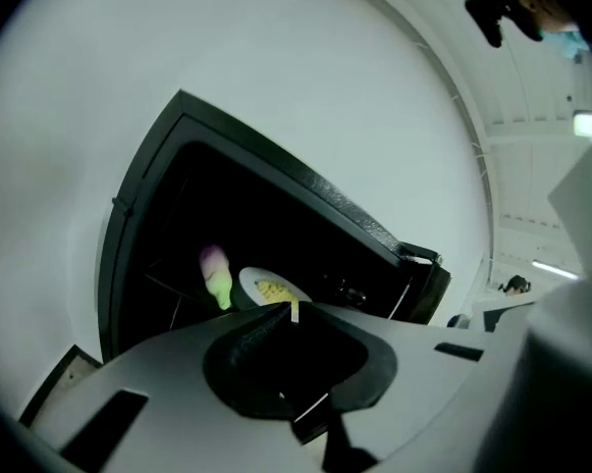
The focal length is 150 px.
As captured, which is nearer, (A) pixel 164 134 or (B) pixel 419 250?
(A) pixel 164 134

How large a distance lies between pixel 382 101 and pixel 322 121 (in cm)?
37.7

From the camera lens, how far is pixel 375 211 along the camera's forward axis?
607 mm

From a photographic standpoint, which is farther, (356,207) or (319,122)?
(319,122)

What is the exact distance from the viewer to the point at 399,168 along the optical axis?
60.5 centimetres

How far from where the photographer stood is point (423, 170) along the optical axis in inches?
26.30

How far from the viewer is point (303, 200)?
0.468 feet

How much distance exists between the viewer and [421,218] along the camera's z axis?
73.6 cm

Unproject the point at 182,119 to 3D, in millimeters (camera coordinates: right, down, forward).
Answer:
(-94, -96, 90)

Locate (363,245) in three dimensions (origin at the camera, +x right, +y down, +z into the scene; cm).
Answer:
(8.2, 1.1, 18.1)

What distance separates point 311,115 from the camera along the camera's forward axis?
437 millimetres

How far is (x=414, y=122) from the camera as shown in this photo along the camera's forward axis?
58.7cm

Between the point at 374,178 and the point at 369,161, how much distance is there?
74mm

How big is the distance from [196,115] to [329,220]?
6.24 inches

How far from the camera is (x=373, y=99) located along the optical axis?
489mm

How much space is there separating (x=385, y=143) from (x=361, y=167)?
0.646ft

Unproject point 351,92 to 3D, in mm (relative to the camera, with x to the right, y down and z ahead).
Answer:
(224, -574, 454)

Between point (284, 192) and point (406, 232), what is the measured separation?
2.686ft

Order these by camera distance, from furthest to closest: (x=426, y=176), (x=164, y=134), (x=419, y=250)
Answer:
(x=426, y=176), (x=419, y=250), (x=164, y=134)

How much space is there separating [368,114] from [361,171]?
0.854ft

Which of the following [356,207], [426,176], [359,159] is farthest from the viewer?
[426,176]

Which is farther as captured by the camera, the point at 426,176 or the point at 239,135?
the point at 426,176

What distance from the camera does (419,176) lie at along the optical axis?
66.4 centimetres
